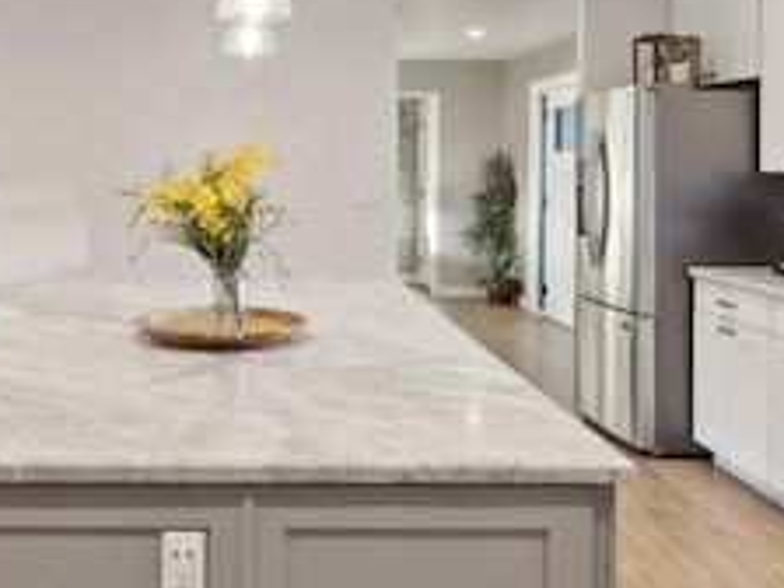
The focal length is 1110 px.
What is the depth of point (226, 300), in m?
2.888
